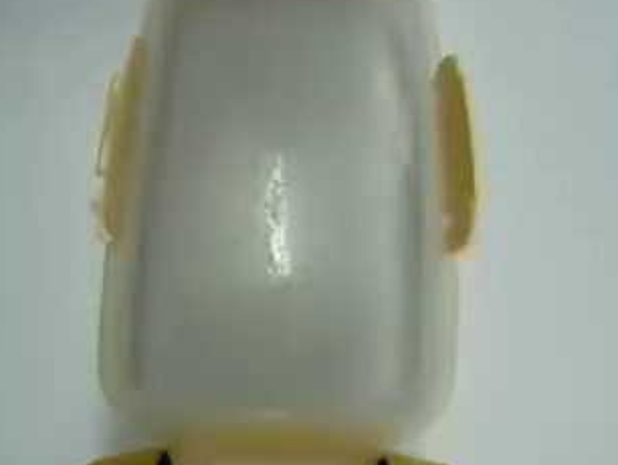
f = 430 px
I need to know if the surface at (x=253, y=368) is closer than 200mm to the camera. Yes.
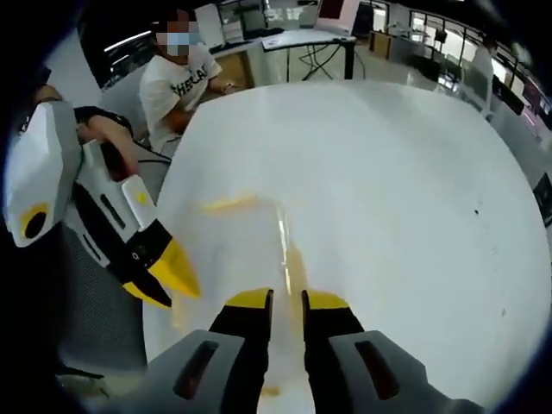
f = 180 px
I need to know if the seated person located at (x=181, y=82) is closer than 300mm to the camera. No.
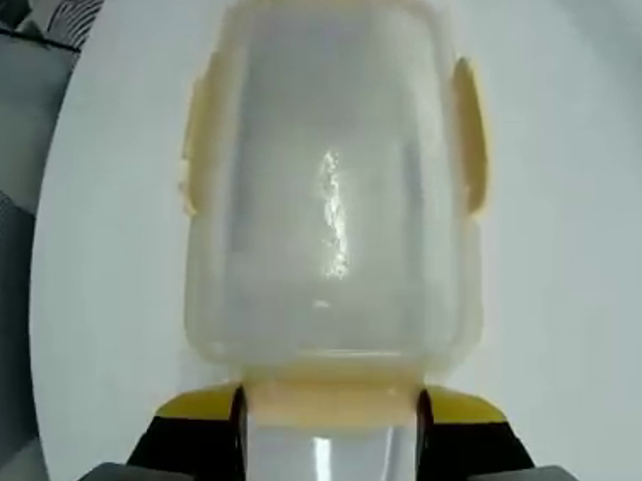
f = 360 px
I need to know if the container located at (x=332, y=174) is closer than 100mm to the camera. No.
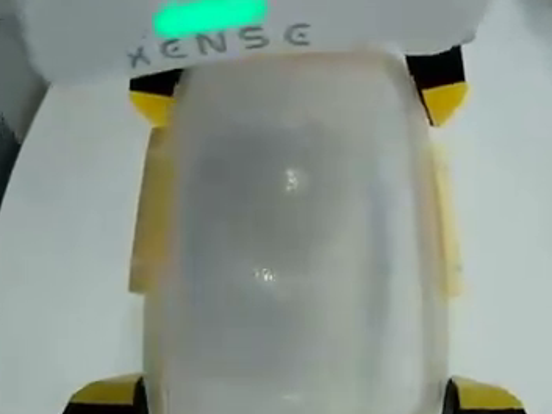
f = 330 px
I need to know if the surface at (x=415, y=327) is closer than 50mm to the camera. No.
